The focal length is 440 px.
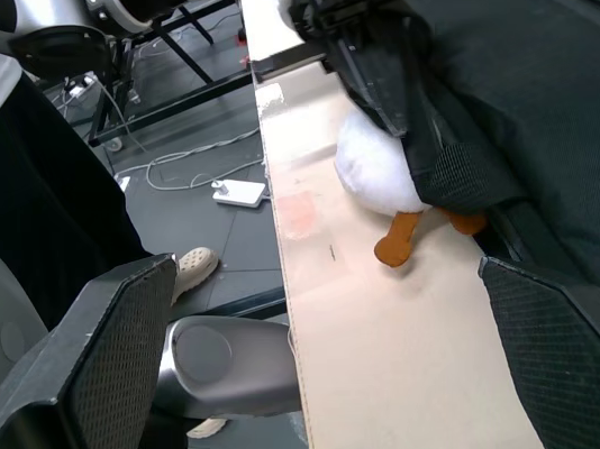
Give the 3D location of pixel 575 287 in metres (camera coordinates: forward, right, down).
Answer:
(0.075, 0.047, 0.011)

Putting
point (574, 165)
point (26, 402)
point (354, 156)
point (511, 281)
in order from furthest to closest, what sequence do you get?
point (354, 156) > point (574, 165) > point (511, 281) > point (26, 402)

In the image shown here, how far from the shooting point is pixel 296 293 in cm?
24.2

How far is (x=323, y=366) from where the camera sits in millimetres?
210

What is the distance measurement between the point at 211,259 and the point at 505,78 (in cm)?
115.7

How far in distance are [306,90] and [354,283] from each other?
199 millimetres

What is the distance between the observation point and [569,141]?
0.187 m

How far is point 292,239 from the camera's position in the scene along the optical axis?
0.880ft

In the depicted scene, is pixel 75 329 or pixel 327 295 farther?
pixel 327 295

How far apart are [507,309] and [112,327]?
78 millimetres

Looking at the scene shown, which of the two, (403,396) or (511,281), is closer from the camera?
(511,281)

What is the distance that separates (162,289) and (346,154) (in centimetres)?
18.2

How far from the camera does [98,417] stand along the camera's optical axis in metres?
0.062

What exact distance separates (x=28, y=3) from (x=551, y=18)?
317mm

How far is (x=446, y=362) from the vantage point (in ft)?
0.638

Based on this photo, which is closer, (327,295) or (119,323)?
(119,323)

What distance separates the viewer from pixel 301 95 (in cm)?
36.7

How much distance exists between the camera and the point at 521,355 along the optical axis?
8.8 cm

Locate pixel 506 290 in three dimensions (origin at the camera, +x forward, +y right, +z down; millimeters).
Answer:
(94, 44, 14)

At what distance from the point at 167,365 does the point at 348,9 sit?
312mm

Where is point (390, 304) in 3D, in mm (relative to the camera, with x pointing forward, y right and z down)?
(220, 45, 40)

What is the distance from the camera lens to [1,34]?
0.922ft

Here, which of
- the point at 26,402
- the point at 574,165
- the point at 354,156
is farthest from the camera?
the point at 354,156
